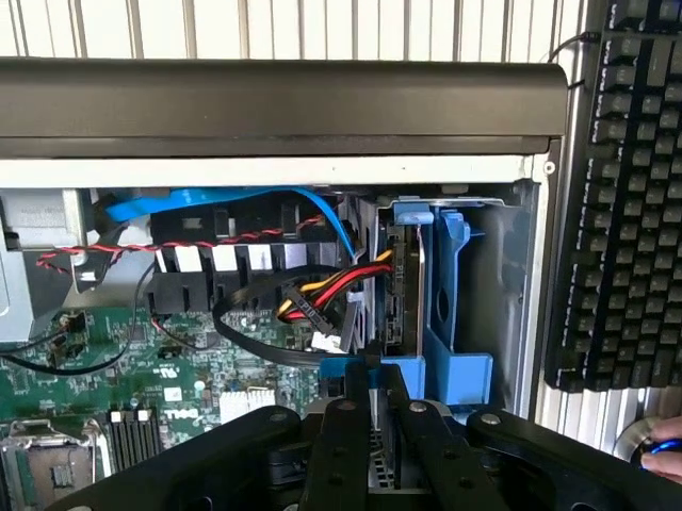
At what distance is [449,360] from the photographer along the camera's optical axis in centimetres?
20.7

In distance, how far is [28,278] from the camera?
0.773 ft

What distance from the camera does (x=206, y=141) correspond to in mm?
162

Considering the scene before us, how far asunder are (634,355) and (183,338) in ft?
1.256

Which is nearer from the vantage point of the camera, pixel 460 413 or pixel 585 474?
pixel 585 474

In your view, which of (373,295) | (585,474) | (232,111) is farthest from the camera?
(373,295)

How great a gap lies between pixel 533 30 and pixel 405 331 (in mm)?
278

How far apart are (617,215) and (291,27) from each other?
0.293 meters

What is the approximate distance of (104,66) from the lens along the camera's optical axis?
15.8 centimetres

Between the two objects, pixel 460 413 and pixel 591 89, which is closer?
pixel 460 413

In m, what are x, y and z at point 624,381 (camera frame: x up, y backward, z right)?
(-0.106, -0.362, 0.248)

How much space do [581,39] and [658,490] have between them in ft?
1.154

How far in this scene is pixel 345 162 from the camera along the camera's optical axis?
167 mm

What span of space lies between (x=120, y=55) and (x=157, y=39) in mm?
31

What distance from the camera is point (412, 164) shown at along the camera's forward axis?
170 mm

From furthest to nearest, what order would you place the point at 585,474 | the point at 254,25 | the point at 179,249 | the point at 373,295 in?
the point at 254,25, the point at 179,249, the point at 373,295, the point at 585,474

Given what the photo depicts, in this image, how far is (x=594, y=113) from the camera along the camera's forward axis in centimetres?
32.5

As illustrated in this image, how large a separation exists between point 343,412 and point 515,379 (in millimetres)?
135

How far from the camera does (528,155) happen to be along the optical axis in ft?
0.570

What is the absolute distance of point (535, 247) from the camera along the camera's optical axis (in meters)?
0.184

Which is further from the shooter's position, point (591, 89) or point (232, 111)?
point (591, 89)

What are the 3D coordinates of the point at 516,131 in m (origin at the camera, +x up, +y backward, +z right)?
(0.052, -0.169, 0.071)

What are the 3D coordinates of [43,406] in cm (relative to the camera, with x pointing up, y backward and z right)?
(-11.9, -33.8, -24.3)
